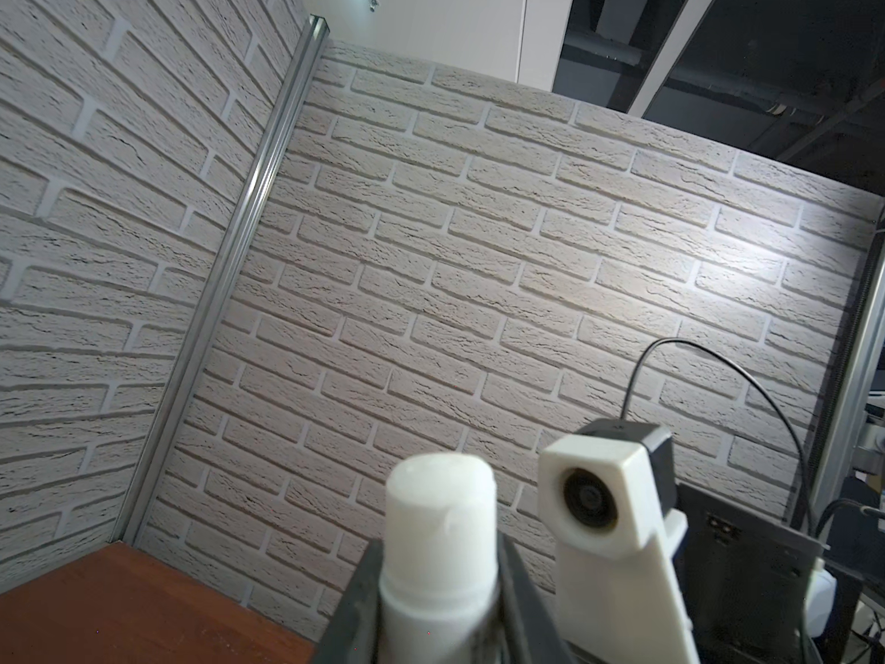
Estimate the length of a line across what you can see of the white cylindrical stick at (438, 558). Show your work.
Real size ~ 2.2 cm
Edge pixels: (384, 558), (497, 559)
Apparent size = sqrt((497 - 384)**2 + (559 - 558)**2) = 113 px
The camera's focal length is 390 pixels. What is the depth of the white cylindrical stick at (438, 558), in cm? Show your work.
Distance from the camera = focal length * real size / apparent size = 390 * 2.2 / 113 = 7.6 cm
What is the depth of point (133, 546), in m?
0.687
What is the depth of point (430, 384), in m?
0.661
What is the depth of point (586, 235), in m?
0.646
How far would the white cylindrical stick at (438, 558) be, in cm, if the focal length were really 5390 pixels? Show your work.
Distance from the camera = focal length * real size / apparent size = 5390 * 2.2 / 113 = 104.9 cm
